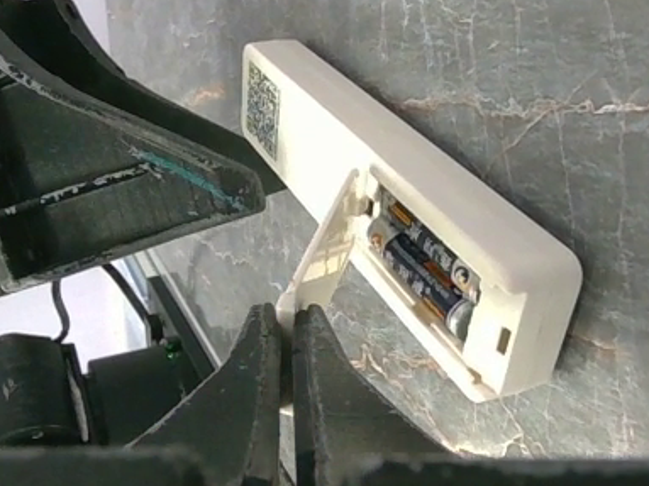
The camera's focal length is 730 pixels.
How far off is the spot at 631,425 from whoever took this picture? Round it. 0.15 m
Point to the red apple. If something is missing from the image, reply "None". None
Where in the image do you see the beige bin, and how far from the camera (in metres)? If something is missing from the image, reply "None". None
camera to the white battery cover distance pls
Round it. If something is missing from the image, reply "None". 0.16 m
